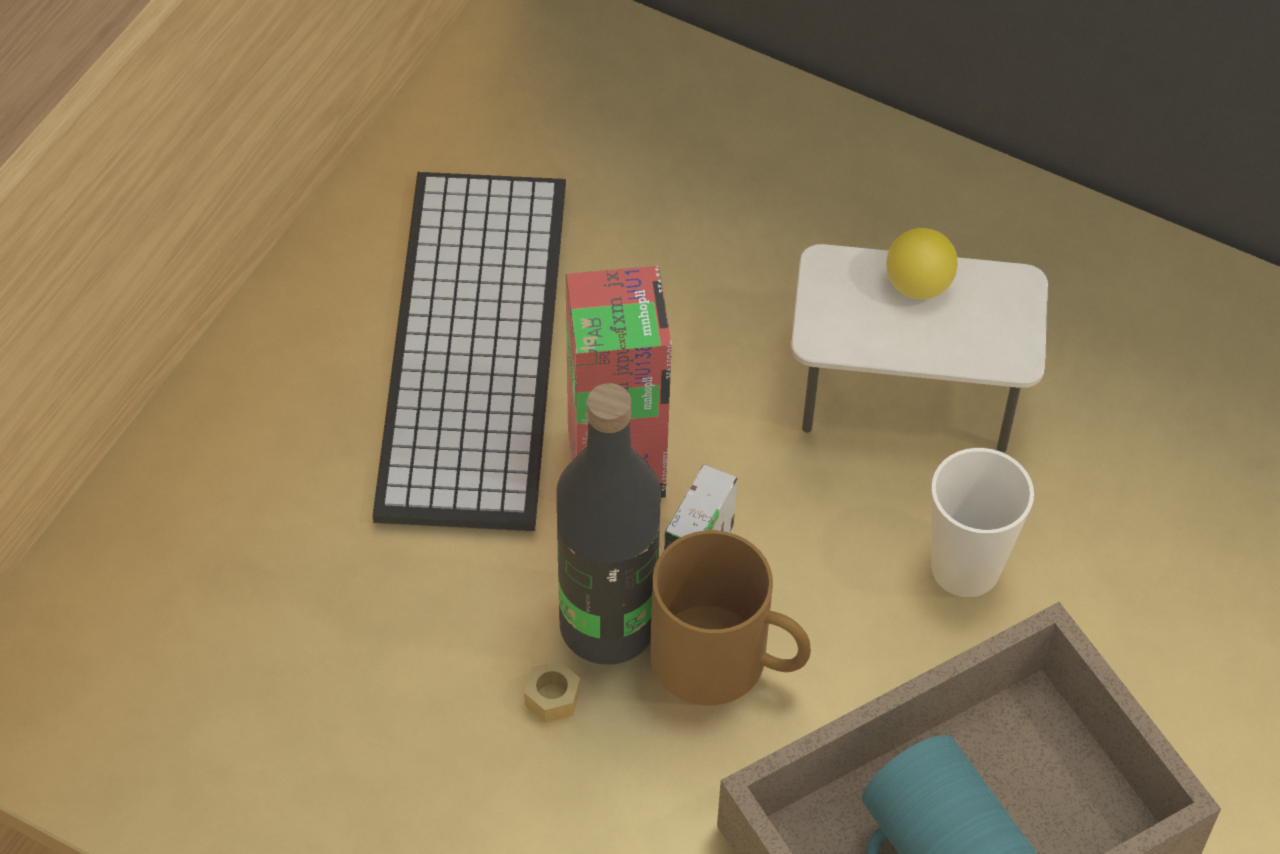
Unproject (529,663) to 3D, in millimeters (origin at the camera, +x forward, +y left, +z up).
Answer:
(2047, 86, -183)

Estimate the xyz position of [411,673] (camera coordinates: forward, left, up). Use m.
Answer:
(2.040, 0.176, -0.190)

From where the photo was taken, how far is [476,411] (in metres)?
2.16

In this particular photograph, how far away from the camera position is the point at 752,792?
75.61 inches

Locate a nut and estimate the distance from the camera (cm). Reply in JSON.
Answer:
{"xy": [548, 677], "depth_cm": 202.7}

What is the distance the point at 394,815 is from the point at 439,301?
469 millimetres

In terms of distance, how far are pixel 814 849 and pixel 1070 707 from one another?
234 mm

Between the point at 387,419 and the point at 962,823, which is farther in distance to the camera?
the point at 387,419

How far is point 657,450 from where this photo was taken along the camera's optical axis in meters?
2.08

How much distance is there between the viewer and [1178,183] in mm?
2277

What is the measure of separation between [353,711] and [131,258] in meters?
0.39

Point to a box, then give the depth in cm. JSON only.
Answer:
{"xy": [621, 354], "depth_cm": 196.5}

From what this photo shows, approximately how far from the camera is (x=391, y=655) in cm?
204.9

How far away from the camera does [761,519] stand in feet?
6.97

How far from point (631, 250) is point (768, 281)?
4.79 inches

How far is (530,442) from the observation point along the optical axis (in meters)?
2.15

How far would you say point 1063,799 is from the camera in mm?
1983

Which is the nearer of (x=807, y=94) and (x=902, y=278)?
(x=902, y=278)

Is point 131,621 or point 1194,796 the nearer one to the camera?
point 1194,796
